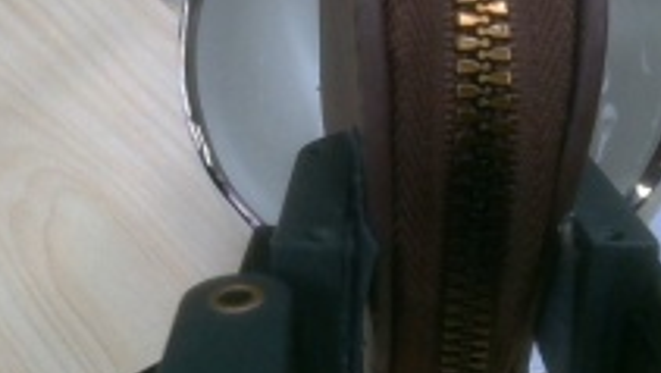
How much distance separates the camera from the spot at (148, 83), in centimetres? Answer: 27cm.
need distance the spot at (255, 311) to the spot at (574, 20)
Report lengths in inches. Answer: 2in.
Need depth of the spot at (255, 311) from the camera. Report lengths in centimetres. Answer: 7cm.
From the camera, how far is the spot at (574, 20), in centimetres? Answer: 7cm.
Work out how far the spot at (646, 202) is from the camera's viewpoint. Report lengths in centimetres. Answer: 14cm.
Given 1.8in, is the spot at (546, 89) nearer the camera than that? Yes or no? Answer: No.
